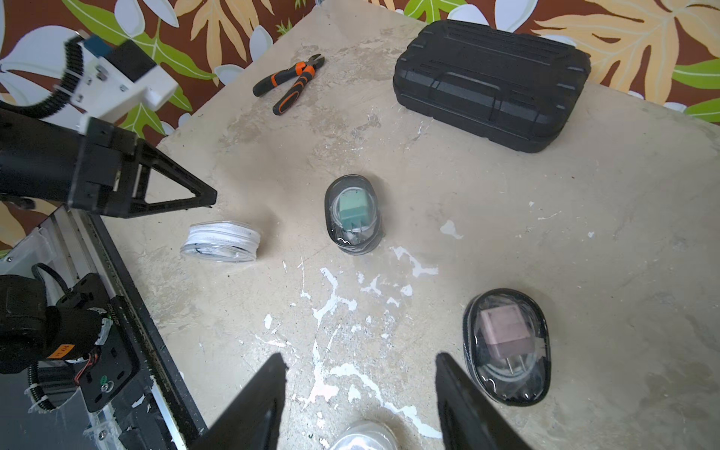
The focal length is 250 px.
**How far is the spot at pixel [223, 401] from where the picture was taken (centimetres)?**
31.6 cm

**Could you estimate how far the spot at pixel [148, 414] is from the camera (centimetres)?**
32.7 cm

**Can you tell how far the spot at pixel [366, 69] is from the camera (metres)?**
0.498 m

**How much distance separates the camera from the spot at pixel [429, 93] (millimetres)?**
376 mm

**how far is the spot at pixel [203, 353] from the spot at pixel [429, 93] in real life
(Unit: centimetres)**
47.0 cm

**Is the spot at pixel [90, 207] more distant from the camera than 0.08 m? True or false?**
True

